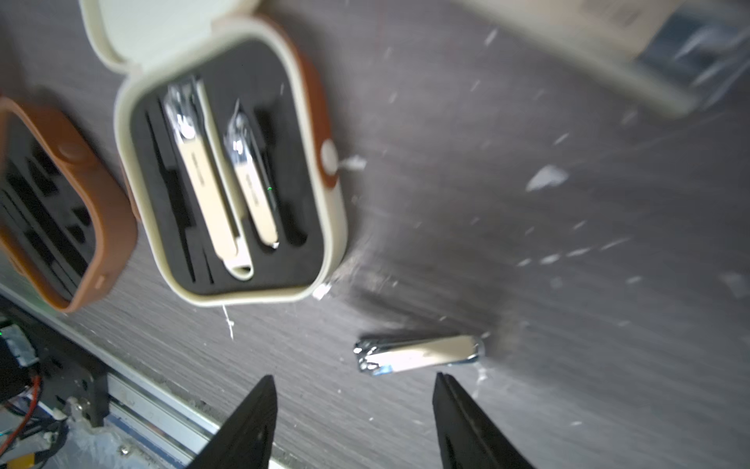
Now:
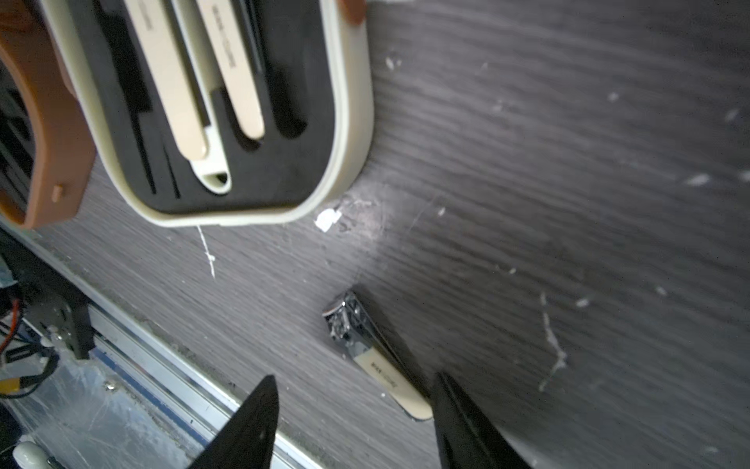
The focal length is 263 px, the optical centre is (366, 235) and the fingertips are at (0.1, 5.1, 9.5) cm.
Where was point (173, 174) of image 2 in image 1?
[209, 267]
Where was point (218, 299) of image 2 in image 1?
[235, 356]
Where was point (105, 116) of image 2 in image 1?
[158, 229]
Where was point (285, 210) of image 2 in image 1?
[294, 290]
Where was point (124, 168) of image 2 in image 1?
[170, 264]
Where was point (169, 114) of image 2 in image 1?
[210, 230]
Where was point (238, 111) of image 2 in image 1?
[260, 230]
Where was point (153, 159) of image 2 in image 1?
[195, 258]
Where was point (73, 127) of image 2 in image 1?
[120, 232]
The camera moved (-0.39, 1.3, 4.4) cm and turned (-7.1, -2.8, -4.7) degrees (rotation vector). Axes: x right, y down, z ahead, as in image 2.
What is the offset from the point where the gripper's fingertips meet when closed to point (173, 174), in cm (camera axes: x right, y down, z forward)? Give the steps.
Same point in image 1: (209, 267)
Lens distortion: small
Without the rotation = (209, 267) rotated by (7.1, 2.8, 4.7) degrees = (226, 222)
Parallax in x = 226 - 173 = 53 px
Pixels from centre = 226 - 366 = -140 px
Depth = (focal length × move right - pixels from centre × move ahead) / parallax = (263 × (-0.39) - (-140) × 4.4) / 53 = (-102.57 - (-616)) / 53 = 513.43 / 53 = 9.7 cm
Right of the camera = (x - centre x) × depth / focal length = (173 - 366) × 9.7 / 263 = -7.1 cm
Down from the camera = (y - centre y) × depth / focal length = (174 - 235) × 9.7 / 263 = -2.2 cm
Offset = (right, down, depth) - fingertips = (-7.1, -2.2, 9.7) - (0.1, 5.1, 9.5) = (-7.2, -7.3, 0.2) cm
Is that point where the fingertips would close? no
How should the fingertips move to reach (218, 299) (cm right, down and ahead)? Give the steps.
Same point in image 1: (235, 356)
Lens distortion: small
Without the rotation = (235, 356) rotated by (7.1, 2.8, 4.7) degrees = (249, 307)
Parallax in x = 249 - 218 = 31 px
Pixels from centre = 249 - 366 = -117 px
Depth = (focal length × move right - pixels from centre × move ahead) / parallax = (263 × (-0.39) - (-117) × 4.4) / 31 = (-102.57 - (-514.8)) / 31 = 412.23 / 31 = 13.3 cm
Right of the camera ≈ -7.5 cm
Down from the camera ≈ 3.0 cm
Offset = (right, down, depth) - fingertips = (-7.5, 3.0, 13.3) - (0.1, 5.1, 9.5) = (-7.6, -2.1, 3.8) cm
Is that point where the fingertips would close? no
